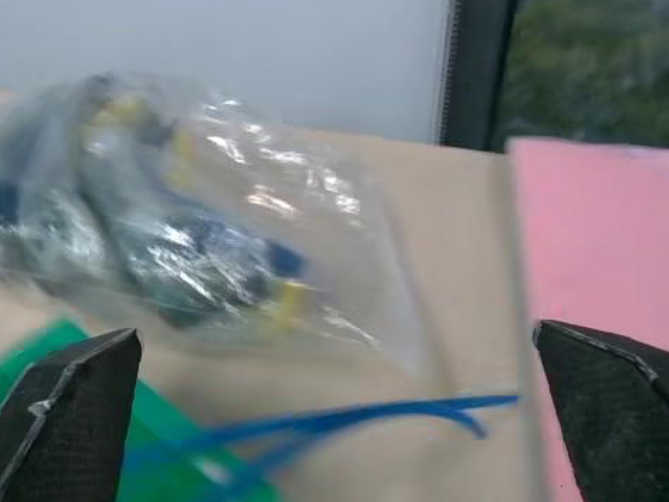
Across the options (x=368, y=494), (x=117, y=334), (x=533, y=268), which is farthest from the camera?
(x=533, y=268)

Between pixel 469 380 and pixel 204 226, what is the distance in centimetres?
13.5

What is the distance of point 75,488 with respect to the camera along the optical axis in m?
0.07

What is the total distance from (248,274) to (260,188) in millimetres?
66

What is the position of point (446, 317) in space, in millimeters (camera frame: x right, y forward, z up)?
(53, 269, -32)

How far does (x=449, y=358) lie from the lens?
245 millimetres

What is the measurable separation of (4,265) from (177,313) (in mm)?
92

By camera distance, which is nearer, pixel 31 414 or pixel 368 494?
pixel 31 414

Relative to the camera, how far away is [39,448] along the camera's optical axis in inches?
2.33

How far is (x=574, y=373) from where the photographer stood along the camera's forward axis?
90mm

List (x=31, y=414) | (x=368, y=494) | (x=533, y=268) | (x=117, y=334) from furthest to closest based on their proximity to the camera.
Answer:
(x=533, y=268), (x=368, y=494), (x=117, y=334), (x=31, y=414)

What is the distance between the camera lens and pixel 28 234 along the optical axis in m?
0.24

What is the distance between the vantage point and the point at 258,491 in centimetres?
15.4

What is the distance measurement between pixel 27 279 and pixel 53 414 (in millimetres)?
208

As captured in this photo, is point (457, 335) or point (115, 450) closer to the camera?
point (115, 450)

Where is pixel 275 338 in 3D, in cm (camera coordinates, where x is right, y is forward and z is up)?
(-2.3, 21.4, -3.4)

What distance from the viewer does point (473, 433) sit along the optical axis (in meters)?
0.22

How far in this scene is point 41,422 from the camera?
0.06m

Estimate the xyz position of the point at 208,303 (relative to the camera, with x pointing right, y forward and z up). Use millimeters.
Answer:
(-50, 216, -21)

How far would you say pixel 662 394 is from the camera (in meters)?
0.07

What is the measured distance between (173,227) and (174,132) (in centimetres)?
7.6

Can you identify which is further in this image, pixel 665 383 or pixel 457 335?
pixel 457 335
